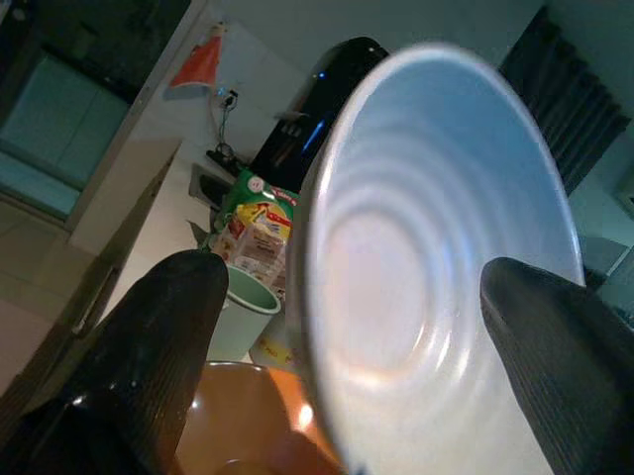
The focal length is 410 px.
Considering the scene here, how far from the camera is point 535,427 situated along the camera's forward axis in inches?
3.14

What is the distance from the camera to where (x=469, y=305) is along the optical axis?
0.576 feet

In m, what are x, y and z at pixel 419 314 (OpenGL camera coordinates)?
(0.042, -0.032, -0.168)

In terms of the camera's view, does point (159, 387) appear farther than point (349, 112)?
No

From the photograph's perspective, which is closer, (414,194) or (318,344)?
(318,344)

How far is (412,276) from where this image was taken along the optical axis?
0.556ft

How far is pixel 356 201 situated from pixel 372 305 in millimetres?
40

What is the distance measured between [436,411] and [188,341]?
0.368ft

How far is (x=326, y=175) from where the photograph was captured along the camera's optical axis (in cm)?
9.2

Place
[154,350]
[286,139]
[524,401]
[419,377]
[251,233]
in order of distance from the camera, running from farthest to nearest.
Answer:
1. [286,139]
2. [251,233]
3. [419,377]
4. [524,401]
5. [154,350]

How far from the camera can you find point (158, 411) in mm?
65

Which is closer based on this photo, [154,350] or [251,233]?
[154,350]

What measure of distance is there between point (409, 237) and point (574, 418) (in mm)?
108

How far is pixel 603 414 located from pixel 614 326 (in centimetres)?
1.5

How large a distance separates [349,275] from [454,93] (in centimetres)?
7.6

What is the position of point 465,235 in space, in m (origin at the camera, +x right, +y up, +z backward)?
(0.065, 0.001, -0.180)

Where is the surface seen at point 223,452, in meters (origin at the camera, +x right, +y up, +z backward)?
(-0.070, -0.156, -0.290)

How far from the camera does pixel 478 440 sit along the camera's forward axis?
0.147 meters

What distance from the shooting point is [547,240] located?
0.581ft

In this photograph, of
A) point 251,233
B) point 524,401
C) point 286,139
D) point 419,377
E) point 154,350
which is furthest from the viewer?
point 286,139

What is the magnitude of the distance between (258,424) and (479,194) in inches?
9.59

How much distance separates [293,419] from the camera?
33.3cm

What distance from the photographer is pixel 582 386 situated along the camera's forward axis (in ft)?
0.214
